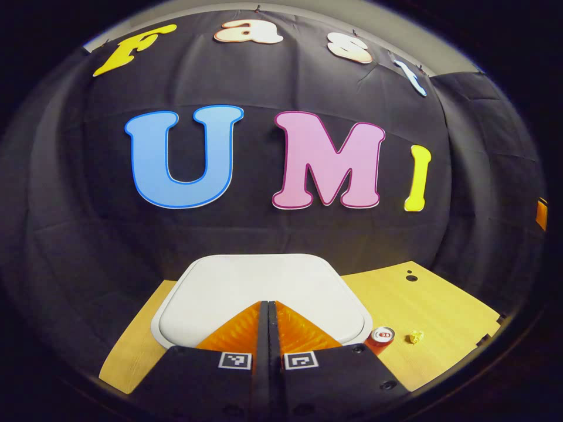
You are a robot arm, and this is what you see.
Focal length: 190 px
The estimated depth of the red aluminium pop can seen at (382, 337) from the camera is 10 inches.
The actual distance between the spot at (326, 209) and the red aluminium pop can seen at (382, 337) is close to 17 inches.
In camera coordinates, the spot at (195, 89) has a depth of 14 inches.
